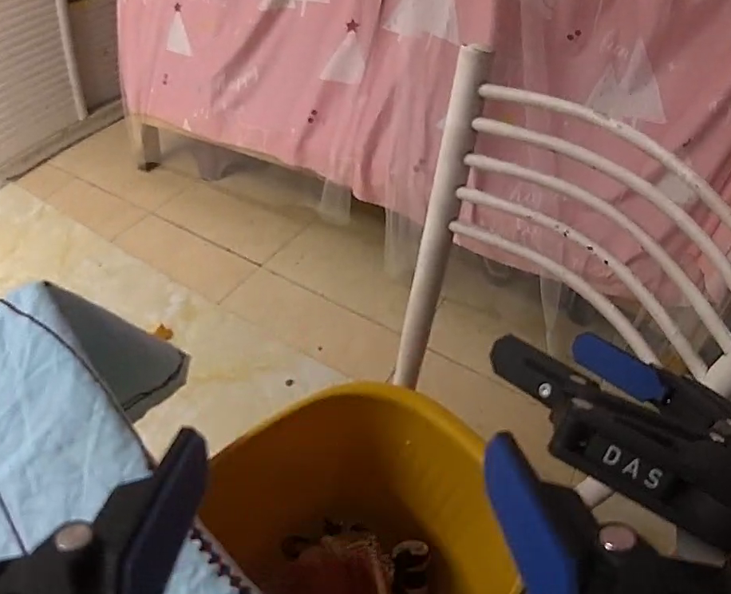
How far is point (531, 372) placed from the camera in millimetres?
188

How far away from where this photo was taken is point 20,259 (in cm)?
133.9

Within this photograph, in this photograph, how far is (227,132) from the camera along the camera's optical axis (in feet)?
4.61

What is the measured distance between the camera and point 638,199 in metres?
0.98

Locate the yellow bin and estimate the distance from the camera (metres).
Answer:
[418, 409], 0.362 metres

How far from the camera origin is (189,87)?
1381 mm

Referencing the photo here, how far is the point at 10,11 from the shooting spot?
1.31m

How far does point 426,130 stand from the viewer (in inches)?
44.35

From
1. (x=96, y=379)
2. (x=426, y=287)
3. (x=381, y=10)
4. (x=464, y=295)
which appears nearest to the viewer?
(x=96, y=379)

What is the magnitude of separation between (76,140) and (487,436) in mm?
2083

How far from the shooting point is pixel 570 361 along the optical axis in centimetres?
121.0

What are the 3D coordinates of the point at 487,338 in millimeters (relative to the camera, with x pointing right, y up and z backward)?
(322, -108, -1273)

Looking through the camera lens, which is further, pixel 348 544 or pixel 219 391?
pixel 219 391

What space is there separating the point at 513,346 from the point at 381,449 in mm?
238

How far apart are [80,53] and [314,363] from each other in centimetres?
180.3

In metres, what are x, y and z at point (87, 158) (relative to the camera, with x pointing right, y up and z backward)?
(-1.173, 0.606, -1.801)

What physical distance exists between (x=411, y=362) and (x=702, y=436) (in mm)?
472

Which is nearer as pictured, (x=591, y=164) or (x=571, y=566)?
(x=571, y=566)
